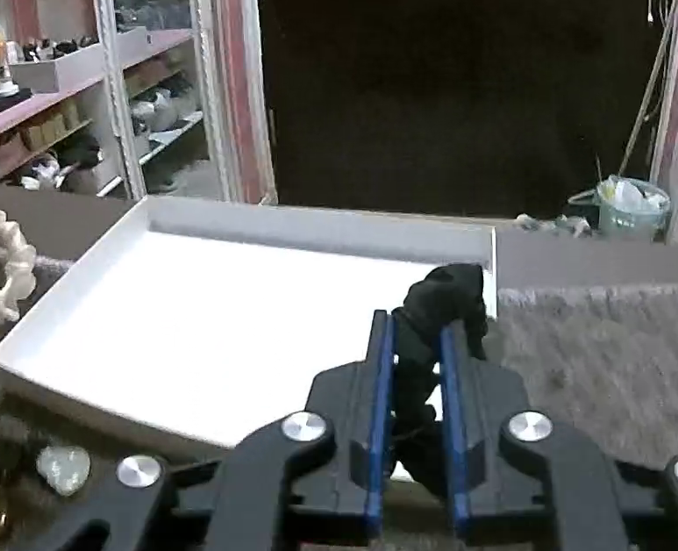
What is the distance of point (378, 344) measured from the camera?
0.107 metres

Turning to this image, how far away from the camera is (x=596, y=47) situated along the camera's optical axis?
1.535 meters

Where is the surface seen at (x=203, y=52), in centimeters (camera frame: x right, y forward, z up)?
(-43.2, 152.2, 66.4)

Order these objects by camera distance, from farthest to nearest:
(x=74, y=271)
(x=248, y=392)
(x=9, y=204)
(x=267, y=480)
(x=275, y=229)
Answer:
(x=9, y=204) > (x=275, y=229) > (x=74, y=271) > (x=248, y=392) > (x=267, y=480)

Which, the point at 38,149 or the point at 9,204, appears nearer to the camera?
the point at 9,204

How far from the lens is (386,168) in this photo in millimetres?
1994

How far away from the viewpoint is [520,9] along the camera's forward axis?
5.021 feet

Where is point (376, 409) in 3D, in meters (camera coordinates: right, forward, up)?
(0.006, 0.088, -0.022)

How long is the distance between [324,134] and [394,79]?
34.6cm

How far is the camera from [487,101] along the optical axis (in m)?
1.746

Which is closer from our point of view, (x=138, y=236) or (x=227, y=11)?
(x=138, y=236)

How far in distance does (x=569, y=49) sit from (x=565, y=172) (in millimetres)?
463

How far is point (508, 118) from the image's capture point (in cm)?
176.3

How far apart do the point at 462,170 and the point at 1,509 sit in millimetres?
1865

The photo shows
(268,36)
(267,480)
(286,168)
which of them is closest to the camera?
(267,480)

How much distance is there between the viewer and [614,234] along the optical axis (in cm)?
160.9

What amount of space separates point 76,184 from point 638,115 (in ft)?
6.511

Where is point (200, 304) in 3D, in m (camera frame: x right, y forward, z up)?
(-0.111, 0.425, -0.026)

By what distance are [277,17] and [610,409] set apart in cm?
179.4

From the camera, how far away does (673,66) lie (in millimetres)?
1447

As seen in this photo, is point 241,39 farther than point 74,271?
Yes

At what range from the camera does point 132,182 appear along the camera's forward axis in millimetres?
1851

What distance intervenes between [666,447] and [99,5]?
1.853 metres
